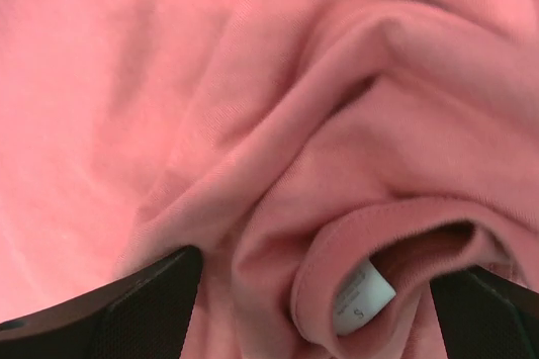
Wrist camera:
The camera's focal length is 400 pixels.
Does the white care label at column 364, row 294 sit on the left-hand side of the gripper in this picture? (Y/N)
N.

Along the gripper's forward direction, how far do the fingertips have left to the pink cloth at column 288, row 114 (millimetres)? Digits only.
17

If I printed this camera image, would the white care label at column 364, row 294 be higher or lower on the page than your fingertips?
Lower.

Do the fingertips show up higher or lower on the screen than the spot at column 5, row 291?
Higher.

